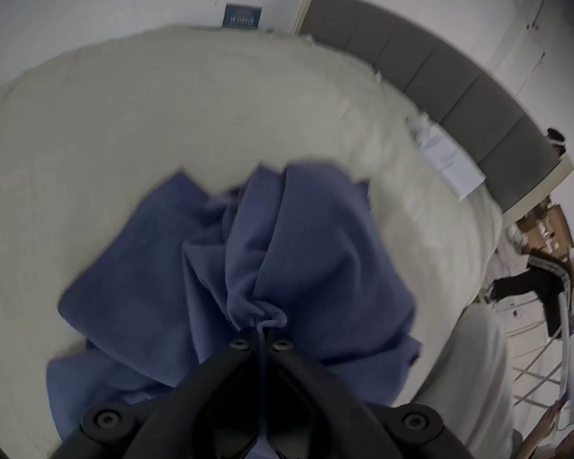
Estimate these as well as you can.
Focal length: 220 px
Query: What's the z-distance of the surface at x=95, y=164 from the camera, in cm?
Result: 17.1
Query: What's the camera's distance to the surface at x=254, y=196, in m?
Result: 0.142
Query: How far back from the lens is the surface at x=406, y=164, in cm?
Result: 38.9
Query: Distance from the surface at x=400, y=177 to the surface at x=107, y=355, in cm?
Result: 45.0
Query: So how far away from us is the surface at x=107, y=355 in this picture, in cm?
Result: 10.3
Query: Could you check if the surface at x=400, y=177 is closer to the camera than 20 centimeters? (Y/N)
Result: N
